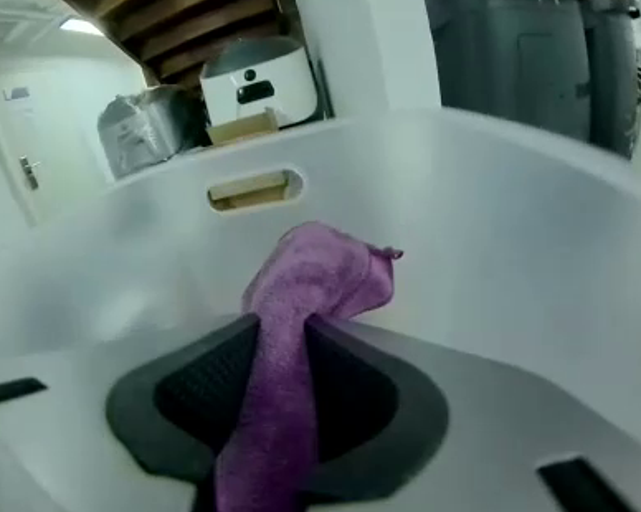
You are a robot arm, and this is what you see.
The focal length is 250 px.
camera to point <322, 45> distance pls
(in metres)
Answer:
Depth: 0.813 metres.
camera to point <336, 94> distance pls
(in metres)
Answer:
Depth: 0.914 metres.
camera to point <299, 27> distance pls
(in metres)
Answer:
Depth: 1.449 metres.
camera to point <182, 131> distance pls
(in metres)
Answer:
Depth: 1.114 metres.
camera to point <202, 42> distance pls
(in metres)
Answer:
Depth: 1.382 metres.
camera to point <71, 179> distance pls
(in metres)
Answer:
Depth: 1.784 metres.
